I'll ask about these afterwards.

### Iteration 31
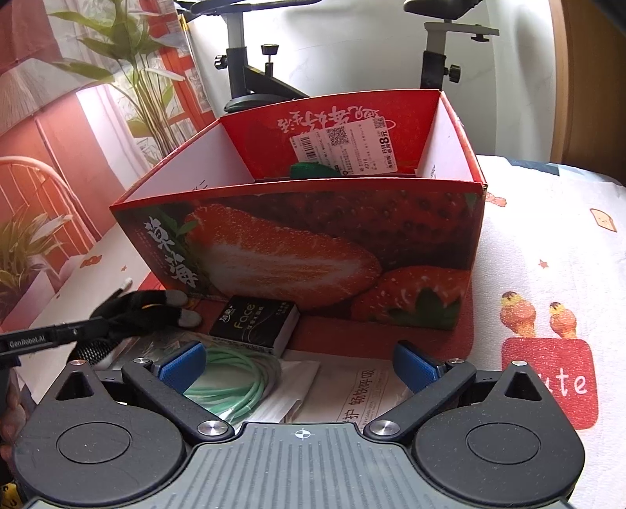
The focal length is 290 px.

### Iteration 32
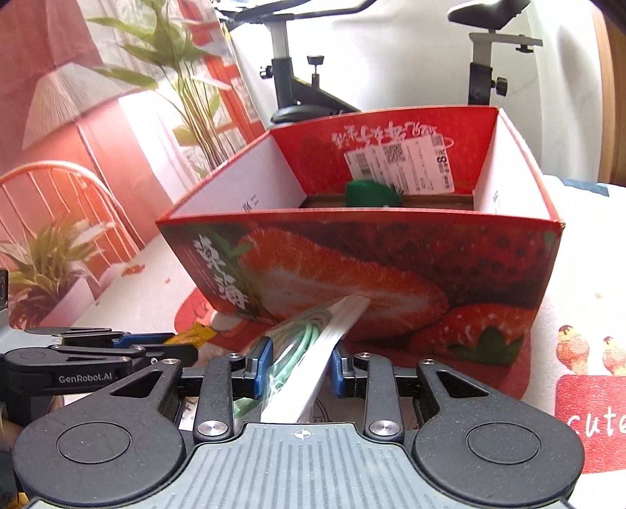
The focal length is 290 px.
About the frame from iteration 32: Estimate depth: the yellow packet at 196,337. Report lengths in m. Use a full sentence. From where the picture was taken, the yellow packet at 196,337 is about 0.220 m away.
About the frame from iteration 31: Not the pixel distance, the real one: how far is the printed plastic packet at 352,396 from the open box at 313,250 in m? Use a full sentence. The open box at 313,250 lies at a distance from the printed plastic packet at 352,396 of about 0.103 m.
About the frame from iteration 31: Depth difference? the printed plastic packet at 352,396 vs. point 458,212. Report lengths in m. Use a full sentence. From the viewpoint, the printed plastic packet at 352,396 is farther than point 458,212 by approximately 0.060 m.
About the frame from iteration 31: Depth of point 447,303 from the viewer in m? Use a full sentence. Seen from the camera, point 447,303 lies at a depth of 0.179 m.
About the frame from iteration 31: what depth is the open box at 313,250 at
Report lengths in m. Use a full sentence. The open box at 313,250 appears at a camera distance of 0.185 m.
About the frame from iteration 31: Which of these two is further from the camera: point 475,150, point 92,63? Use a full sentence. Of point 475,150 and point 92,63, the one with the larger depth is point 475,150.
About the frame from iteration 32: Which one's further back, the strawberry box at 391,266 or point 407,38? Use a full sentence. Of the strawberry box at 391,266 and point 407,38, the more remote from the camera is point 407,38.
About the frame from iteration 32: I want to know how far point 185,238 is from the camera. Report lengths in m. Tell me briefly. The range from the camera to point 185,238 is 0.233 m.
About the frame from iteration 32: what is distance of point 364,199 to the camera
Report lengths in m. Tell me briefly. The camera is separated from point 364,199 by 0.311 m.
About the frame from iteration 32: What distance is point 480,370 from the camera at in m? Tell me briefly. Measured from the camera, point 480,370 is 0.175 m away.
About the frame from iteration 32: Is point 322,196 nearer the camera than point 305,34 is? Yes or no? yes
